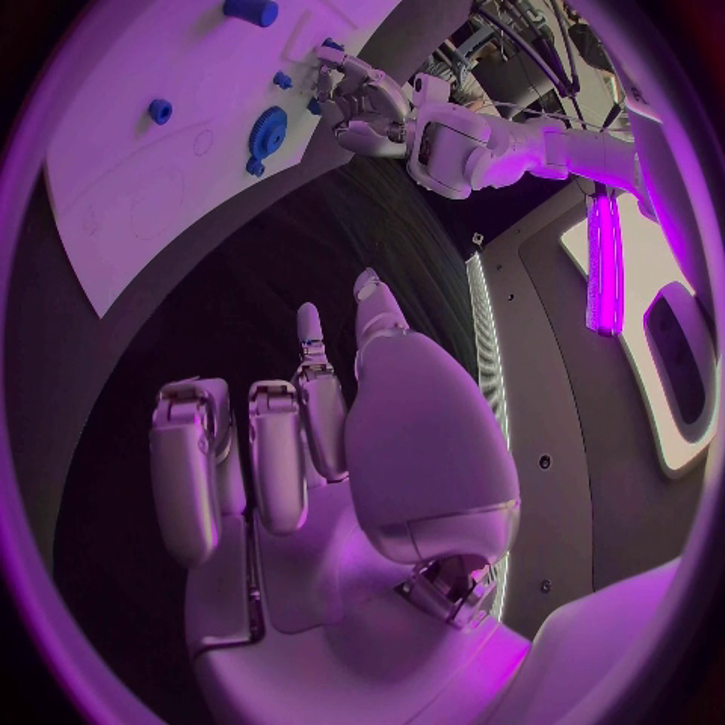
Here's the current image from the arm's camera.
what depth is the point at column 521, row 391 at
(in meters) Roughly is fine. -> 1.2 m.
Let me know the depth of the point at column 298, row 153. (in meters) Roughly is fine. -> Its depth is about 0.3 m.
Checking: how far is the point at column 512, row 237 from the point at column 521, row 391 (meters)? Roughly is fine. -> I get 1.9 m.
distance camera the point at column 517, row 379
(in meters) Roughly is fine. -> 1.3 m.
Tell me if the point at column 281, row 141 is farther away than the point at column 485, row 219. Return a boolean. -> false
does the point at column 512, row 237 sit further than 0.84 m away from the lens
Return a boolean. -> true
